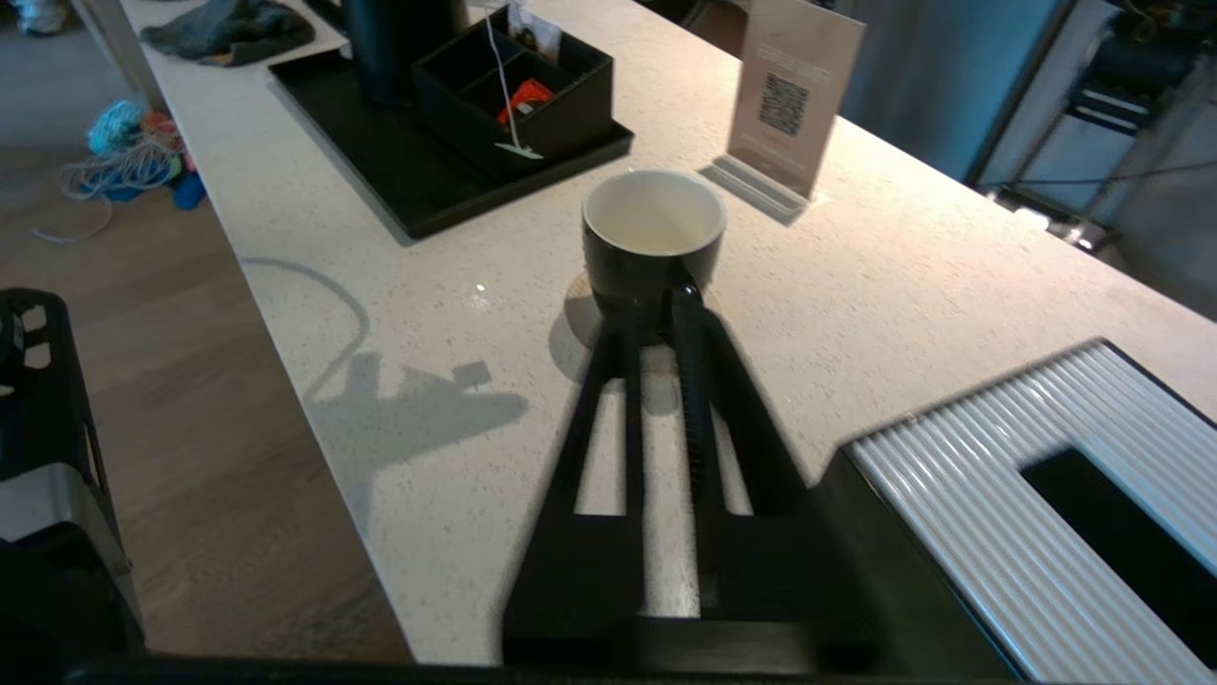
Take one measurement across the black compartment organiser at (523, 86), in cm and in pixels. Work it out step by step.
Real size ≈ 17.9 cm
Edge pixels: (433, 131), (598, 50)
Size in pixels = √((598 - 433)² + (131 - 50)²) = 184 px
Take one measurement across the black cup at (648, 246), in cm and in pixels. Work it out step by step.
Real size ≈ 8.2 cm
Edge pixels: (583, 229), (714, 265)
Size in pixels = √((714 - 583)² + (265 - 229)²) = 136 px
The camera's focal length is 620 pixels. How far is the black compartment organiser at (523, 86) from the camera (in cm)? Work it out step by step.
Distance from the camera = focal length · real size / size in pixels = 620 · 17.9 / 184 = 60.3 cm
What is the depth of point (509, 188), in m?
0.535
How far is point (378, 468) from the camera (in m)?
0.372
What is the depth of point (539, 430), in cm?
39.1
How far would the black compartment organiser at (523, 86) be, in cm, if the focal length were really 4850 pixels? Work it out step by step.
Distance from the camera = focal length · real size / size in pixels = 4850 · 17.9 / 184 = 471.8 cm
